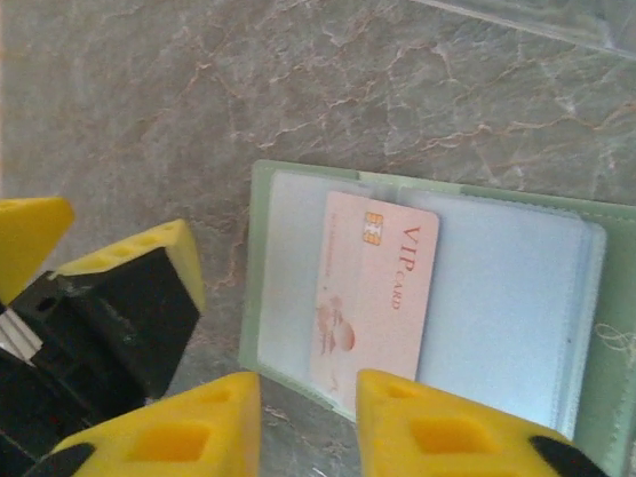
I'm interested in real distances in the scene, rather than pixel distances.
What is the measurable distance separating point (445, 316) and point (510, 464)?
0.102 m

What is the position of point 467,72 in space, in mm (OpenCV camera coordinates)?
(50, -56, 150)

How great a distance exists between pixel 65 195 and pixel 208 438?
16.24 inches

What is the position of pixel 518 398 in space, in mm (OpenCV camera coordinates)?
(64, 51, 145)

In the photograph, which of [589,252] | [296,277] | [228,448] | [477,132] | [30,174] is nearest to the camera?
[228,448]

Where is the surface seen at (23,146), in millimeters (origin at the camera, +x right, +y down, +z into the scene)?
(-336, -104, 493)

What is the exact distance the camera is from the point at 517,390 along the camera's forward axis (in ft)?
0.474

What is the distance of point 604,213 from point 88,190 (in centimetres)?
37.1

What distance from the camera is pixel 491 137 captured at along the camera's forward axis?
147mm

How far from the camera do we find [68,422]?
0.525 ft

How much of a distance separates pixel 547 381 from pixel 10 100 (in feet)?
2.015

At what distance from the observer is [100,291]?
141 mm

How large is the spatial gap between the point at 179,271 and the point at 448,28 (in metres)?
0.132

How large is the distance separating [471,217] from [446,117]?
36 millimetres

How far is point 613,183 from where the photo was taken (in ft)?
0.411

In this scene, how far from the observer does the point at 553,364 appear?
137mm

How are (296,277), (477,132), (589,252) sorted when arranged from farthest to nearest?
(296,277) > (477,132) > (589,252)

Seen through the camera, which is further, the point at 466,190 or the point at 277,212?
the point at 277,212

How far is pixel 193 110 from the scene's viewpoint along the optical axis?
0.259m

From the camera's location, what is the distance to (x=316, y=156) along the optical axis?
0.649 feet

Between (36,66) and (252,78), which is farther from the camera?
(36,66)

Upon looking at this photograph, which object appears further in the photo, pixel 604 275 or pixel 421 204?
pixel 421 204

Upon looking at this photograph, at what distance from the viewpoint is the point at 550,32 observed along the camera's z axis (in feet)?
0.433
